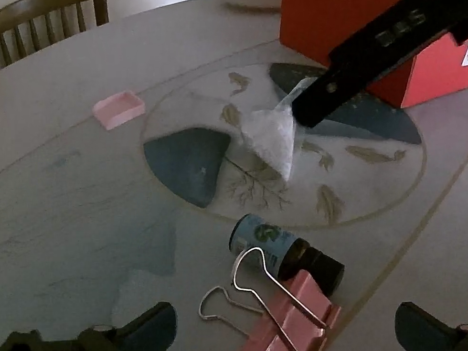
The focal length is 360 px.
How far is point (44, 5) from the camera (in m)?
0.75
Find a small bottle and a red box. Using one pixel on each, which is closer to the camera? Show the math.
Small bottle: pixel (288, 254), depth: about 19.2 cm
Red box: pixel (323, 13), depth: about 35.5 cm
Comparison: 19.2 < 35.5
Answer: small bottle
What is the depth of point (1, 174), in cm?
24.5
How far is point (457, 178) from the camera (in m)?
0.28
